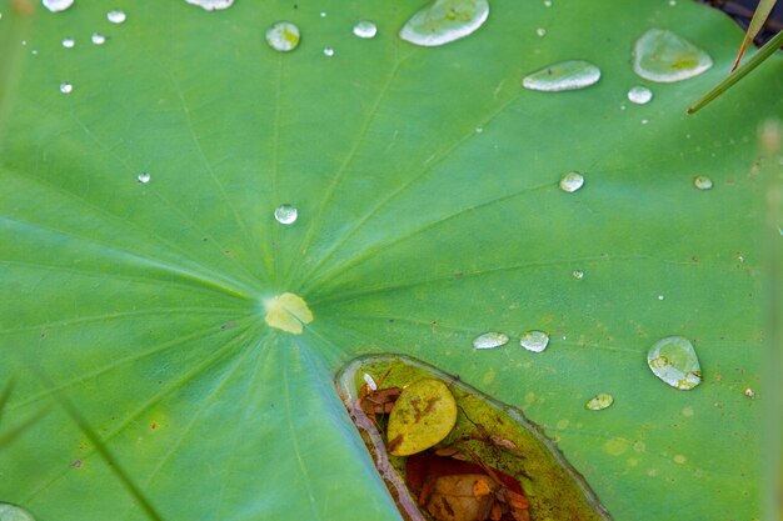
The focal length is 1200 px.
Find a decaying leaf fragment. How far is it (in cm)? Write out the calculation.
Location: (420, 417)
Edges: (393, 454), (445, 385)
Apparent span = sqrt((445 - 393)^2 + (454 - 385)^2) = 86 px
Actual span: about 2.9 cm
Depth = focal length * actual span / apparent span = 1200 * 2.9 / 86 = 40.5 cm
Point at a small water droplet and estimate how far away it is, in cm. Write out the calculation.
Location: (563, 76)
Edges: (522, 83), (599, 71)
Apparent span = sqrt((599 - 522)^2 + (83 - 71)^2) = 78 px
Actual span: about 2.9 cm
Depth = focal length * actual span / apparent span = 1200 * 2.9 / 78 = 44.6 cm
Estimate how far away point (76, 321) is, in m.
0.402
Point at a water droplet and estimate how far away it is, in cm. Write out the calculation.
Location: (668, 58)
Edges: (633, 51), (712, 64)
Apparent span = sqrt((712 - 633)^2 + (64 - 51)^2) = 80 px
Actual span: about 3.0 cm
Depth = focal length * actual span / apparent span = 1200 * 3.0 / 80 = 45.0 cm
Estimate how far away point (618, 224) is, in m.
0.423
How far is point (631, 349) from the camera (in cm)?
40.8
